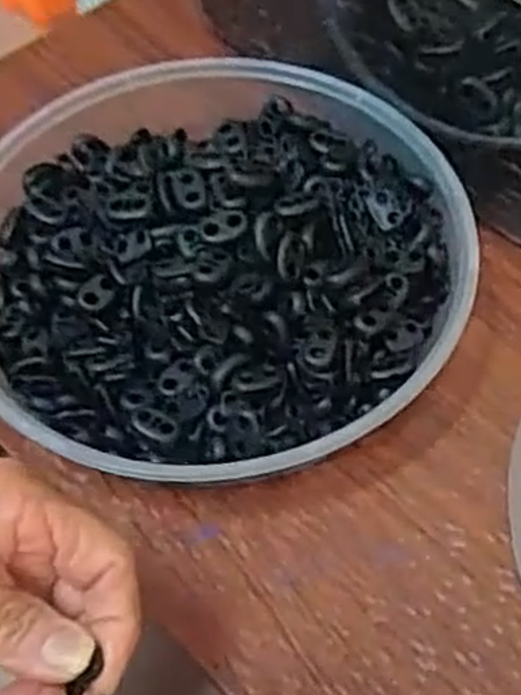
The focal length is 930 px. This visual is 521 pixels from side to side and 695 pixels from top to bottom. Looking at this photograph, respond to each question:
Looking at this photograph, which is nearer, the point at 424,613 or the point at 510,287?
the point at 424,613

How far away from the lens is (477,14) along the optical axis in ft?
1.411

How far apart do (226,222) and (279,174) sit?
0.118ft

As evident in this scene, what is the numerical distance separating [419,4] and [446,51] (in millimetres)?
23

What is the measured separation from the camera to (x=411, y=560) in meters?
0.370

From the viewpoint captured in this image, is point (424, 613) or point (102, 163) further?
point (102, 163)

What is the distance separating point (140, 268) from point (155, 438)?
0.259ft

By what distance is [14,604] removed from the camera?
295 millimetres

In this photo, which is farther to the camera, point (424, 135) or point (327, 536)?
point (424, 135)

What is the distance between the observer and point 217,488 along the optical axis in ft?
1.299

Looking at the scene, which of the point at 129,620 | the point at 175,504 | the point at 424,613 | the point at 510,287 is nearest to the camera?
the point at 129,620

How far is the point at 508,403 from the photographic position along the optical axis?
0.409 m

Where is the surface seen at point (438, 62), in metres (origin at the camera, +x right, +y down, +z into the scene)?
(0.078, -0.121, 0.420)

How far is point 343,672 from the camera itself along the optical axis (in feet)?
1.136

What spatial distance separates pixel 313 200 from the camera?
1.346 ft

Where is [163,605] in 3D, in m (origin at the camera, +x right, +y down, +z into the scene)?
(-0.039, 0.104, 0.370)

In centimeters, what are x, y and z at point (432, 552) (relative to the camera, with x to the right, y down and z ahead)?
(7.1, 8.5, 37.1)

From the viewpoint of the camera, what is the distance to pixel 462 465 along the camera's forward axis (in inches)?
15.43

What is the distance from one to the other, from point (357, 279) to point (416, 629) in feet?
0.474

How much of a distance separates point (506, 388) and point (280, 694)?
17.0cm

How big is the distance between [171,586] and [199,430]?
65 millimetres

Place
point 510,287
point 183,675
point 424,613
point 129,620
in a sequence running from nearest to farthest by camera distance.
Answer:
point 129,620, point 424,613, point 510,287, point 183,675

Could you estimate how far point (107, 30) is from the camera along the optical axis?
58.2 centimetres
